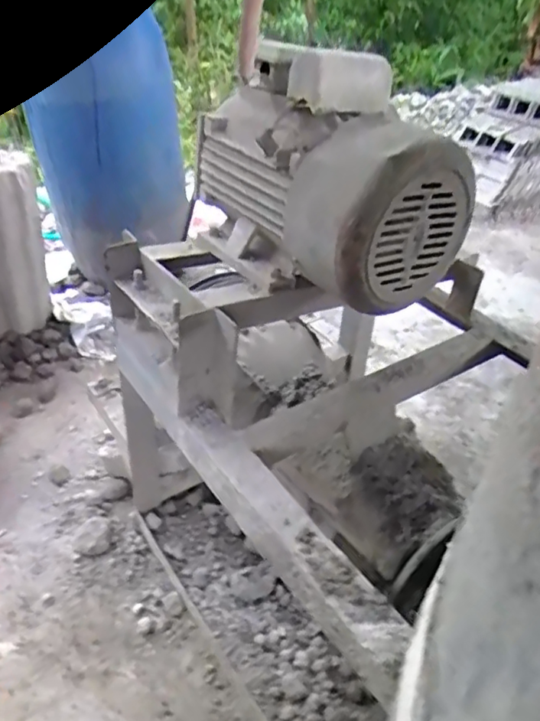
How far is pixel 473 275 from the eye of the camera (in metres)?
1.143

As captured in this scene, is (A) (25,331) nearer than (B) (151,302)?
No

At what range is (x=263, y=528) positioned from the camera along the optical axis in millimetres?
742

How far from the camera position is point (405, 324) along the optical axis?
2.240 metres

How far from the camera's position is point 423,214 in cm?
77.4

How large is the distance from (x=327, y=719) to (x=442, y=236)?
33.38 inches

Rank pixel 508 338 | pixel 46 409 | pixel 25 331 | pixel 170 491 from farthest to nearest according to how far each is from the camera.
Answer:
pixel 25 331
pixel 46 409
pixel 170 491
pixel 508 338

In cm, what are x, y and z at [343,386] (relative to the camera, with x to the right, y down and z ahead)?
(13.0, 4.6, 101.2)

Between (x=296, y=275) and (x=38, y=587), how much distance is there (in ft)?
2.923

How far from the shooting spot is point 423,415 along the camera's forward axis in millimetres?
1860

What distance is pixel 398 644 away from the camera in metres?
0.594

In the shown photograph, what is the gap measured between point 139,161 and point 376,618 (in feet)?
5.669

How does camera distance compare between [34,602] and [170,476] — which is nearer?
[34,602]

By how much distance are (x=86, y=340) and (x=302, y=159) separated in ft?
4.489

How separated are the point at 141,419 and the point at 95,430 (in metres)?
0.502

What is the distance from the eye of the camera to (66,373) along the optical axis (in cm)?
188.1

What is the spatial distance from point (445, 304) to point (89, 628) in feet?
3.283

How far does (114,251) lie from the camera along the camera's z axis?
3.154 ft

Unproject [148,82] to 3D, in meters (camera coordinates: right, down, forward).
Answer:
(-0.418, -0.953, 1.969)

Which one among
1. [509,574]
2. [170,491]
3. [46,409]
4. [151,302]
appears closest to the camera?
[509,574]

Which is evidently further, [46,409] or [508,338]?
[46,409]

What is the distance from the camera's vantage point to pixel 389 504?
951 millimetres

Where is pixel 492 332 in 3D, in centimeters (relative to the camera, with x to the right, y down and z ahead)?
(44.8, -5.6, 115.8)
